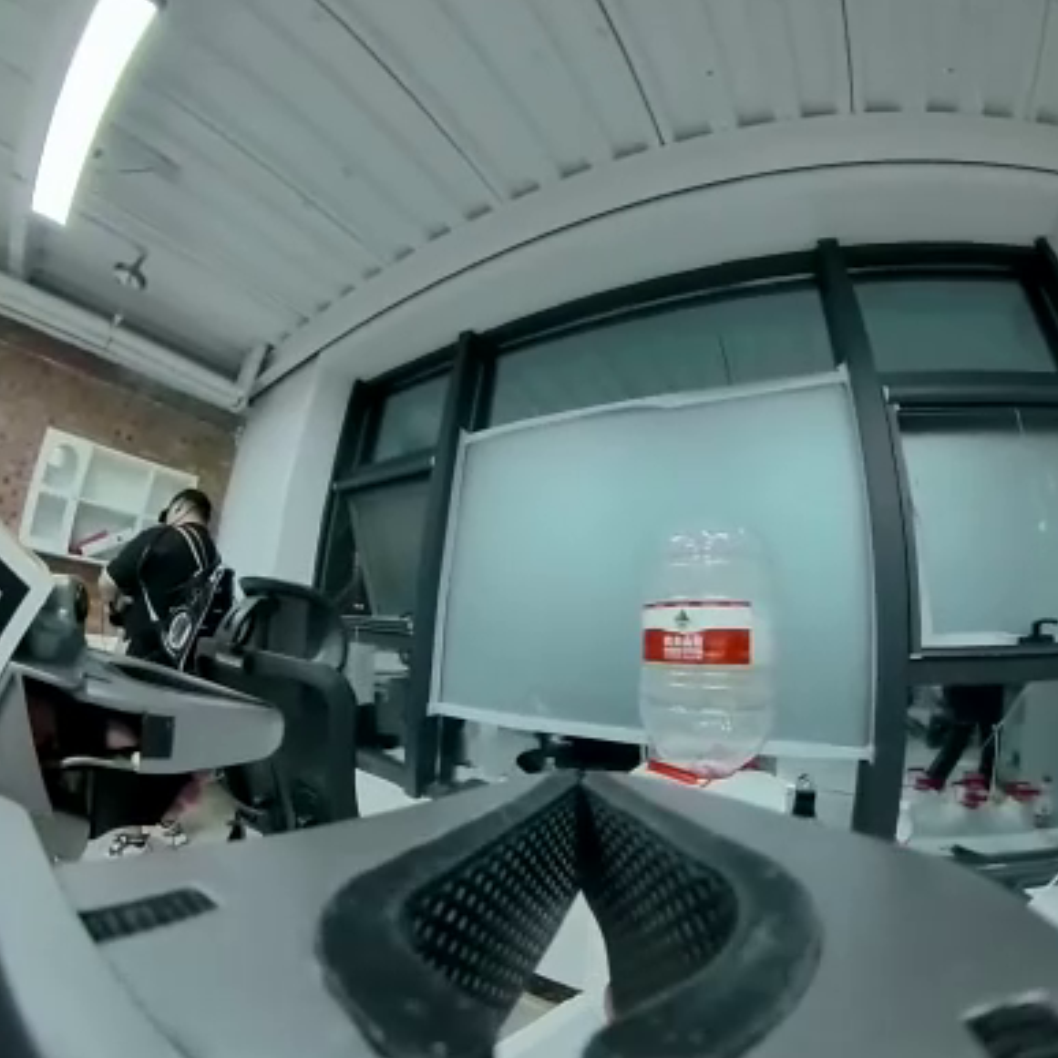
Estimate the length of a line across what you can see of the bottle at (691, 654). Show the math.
Physical span ≈ 20.2 cm
Edges: (643, 654), (769, 654)
Apparent span = 769 - 643 = 126 px
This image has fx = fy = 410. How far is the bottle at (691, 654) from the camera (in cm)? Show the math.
Depth = focal length · physical span / apparent span = 410 · 20.2 / 126 = 65.7 cm
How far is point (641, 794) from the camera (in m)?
0.090
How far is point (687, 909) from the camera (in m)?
0.063
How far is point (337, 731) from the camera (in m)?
0.587
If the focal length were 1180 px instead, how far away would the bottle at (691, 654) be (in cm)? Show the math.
Depth = focal length · physical span / apparent span = 1180 · 20.2 / 126 = 189.2 cm
